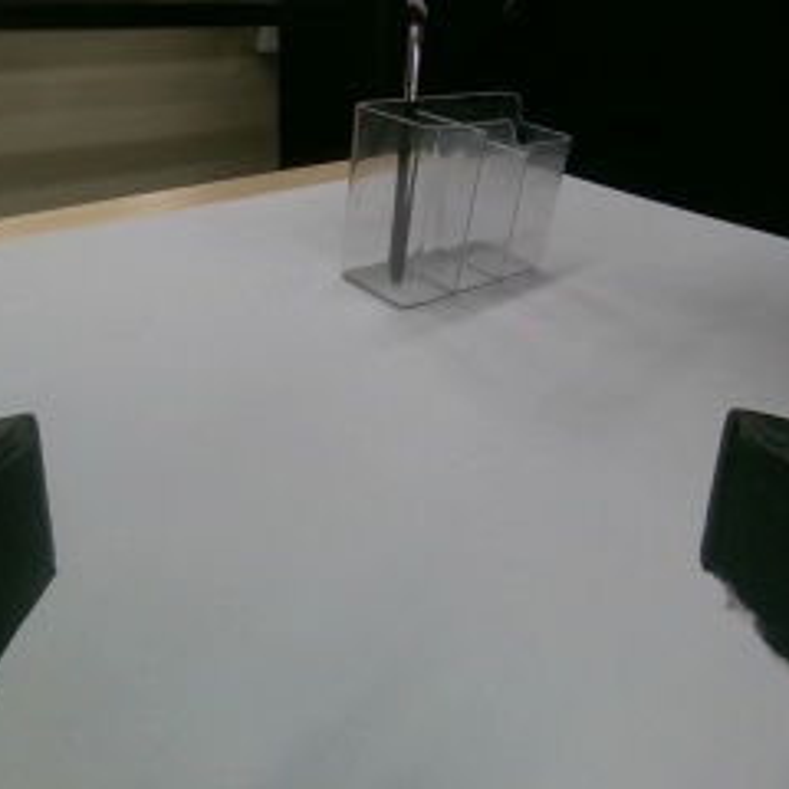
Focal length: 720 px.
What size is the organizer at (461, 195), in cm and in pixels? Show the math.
True size ≈ 12.3 cm
Edges: (447, 294), (465, 95)
Size in the image = √((465 - 447)² + (294 - 95)²) = 200 px
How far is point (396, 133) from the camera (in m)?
0.365
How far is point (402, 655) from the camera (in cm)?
20.7
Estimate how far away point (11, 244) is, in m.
0.443
